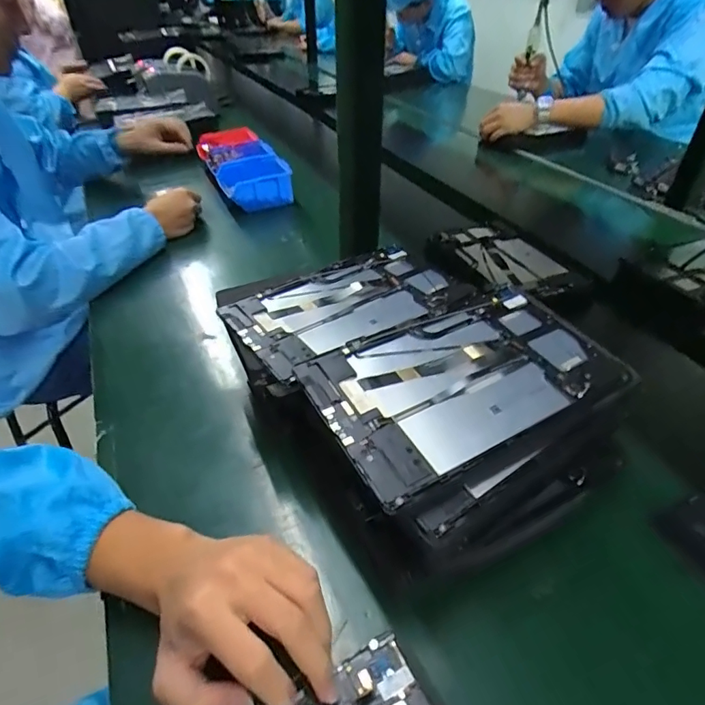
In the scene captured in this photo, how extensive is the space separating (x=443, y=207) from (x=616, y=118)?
532mm

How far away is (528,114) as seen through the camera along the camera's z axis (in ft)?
3.934

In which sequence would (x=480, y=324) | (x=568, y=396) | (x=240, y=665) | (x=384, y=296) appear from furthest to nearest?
1. (x=384, y=296)
2. (x=480, y=324)
3. (x=568, y=396)
4. (x=240, y=665)

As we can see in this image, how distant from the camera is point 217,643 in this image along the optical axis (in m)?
0.276

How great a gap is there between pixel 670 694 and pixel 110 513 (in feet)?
1.543

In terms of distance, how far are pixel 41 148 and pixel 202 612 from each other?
112.8cm

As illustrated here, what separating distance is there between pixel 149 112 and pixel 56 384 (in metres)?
0.811

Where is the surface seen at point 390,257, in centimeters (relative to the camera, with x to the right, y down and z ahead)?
(4.6, -11.5, 56.7)

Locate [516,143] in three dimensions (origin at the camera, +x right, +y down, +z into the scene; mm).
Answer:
(446, -568, 1275)

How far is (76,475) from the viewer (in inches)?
14.54

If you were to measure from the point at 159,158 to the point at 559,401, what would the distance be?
41.22 inches

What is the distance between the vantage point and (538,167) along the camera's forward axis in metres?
1.320

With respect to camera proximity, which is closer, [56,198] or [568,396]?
[568,396]

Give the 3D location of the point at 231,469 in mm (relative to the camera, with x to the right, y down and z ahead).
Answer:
(-119, 115, 460)

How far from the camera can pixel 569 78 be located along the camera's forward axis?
57.55 inches

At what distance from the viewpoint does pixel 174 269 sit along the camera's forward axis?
2.563 ft

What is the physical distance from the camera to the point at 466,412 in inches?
14.10

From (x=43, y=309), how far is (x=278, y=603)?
612 millimetres

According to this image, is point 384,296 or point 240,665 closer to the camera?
point 240,665

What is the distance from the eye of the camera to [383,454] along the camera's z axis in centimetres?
32.8

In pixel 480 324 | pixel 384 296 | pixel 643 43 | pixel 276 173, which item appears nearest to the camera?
pixel 480 324

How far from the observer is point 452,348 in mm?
408

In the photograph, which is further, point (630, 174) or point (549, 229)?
point (549, 229)
